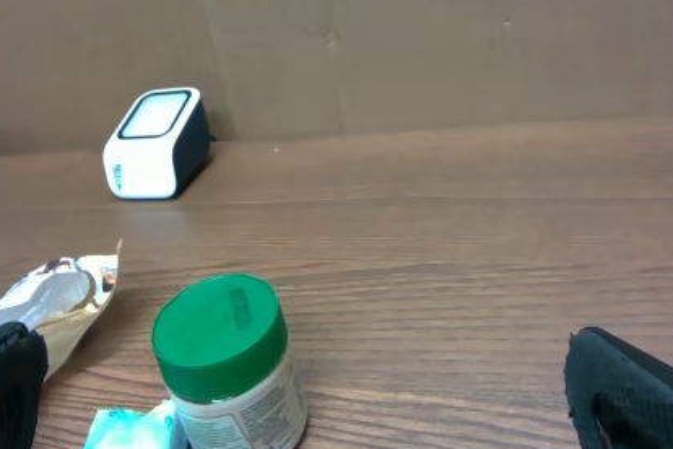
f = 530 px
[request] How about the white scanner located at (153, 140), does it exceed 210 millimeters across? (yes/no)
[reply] no
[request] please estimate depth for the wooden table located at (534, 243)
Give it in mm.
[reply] 405 millimeters
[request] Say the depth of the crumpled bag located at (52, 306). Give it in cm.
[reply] 35.3 centimeters
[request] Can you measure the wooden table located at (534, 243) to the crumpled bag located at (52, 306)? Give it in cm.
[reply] 35.1 centimeters
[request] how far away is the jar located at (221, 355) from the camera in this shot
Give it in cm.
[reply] 24.1 centimeters
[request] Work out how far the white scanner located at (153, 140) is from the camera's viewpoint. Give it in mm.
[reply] 571 millimeters
